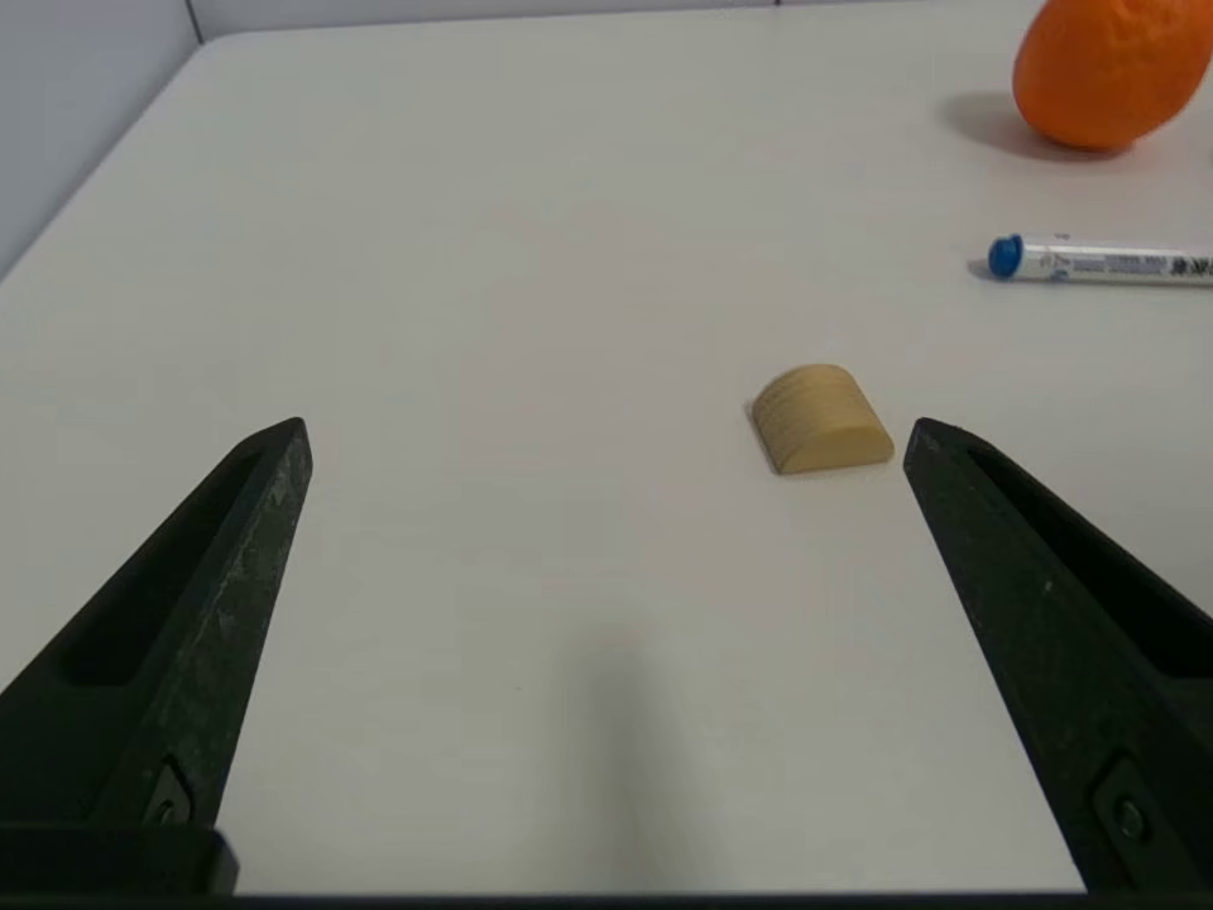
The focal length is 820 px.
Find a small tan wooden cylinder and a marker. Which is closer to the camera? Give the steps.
Small tan wooden cylinder: at (820, 427), depth ≈ 23.9 cm
Marker: at (1039, 257), depth ≈ 30.1 cm
Depths: 23.9 < 30.1
Closer to the camera: small tan wooden cylinder
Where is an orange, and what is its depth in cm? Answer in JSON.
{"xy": [1112, 61], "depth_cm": 34.1}
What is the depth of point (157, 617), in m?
0.085
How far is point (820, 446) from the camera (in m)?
0.242
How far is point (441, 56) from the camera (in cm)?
52.0
